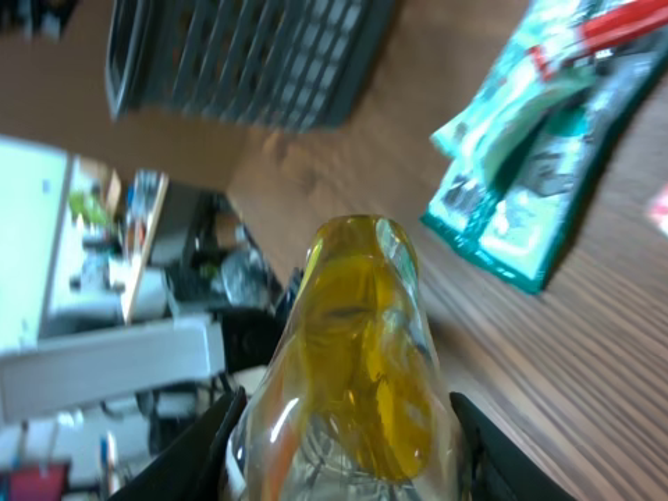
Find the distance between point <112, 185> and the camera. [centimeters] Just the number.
200.3
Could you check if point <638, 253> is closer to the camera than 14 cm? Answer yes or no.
no
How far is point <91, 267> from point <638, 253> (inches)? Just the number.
96.8
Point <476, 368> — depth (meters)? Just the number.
0.395
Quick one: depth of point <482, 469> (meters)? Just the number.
0.070
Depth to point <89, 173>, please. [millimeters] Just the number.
2223
